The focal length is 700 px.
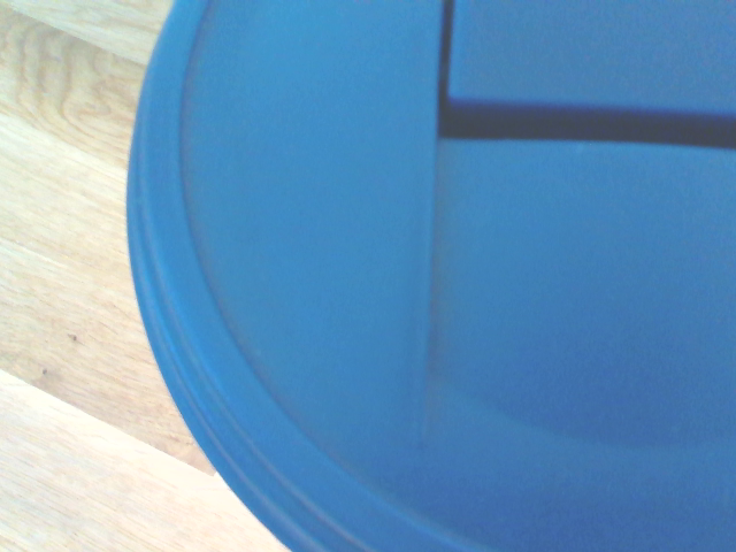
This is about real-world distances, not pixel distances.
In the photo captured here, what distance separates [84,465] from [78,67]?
0.18 m

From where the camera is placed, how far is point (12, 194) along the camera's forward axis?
31.2 centimetres

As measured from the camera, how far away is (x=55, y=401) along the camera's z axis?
286 mm

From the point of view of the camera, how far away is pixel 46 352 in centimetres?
29.1

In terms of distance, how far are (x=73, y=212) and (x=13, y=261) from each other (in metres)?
0.03

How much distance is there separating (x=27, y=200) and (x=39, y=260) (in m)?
0.03

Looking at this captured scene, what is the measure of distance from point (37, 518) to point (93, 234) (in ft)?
0.39

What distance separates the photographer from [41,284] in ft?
0.98

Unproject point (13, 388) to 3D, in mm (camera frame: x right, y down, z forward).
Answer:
(-145, 48, 287)

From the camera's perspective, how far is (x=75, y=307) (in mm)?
297

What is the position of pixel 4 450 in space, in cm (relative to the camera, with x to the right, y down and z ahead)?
(-14.5, 7.2, 28.0)

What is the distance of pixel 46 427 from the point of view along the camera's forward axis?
283 millimetres

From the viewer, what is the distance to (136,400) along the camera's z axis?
286mm

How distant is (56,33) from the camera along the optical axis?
0.34 metres

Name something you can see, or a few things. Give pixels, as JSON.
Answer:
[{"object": "blue lid", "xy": [460, 288]}]
